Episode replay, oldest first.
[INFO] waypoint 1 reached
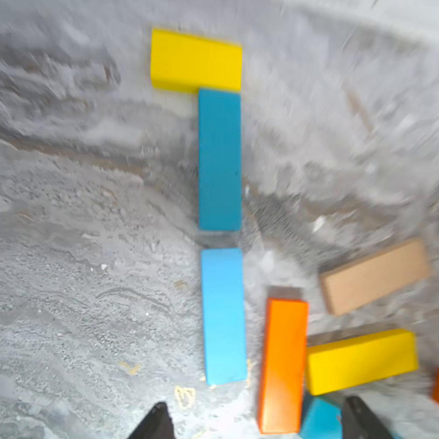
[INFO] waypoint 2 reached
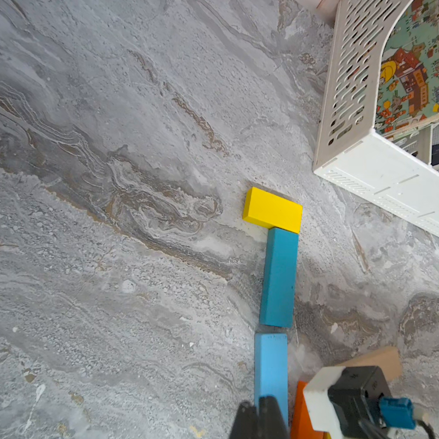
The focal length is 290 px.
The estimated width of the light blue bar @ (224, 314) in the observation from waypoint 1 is 2.8 centimetres.
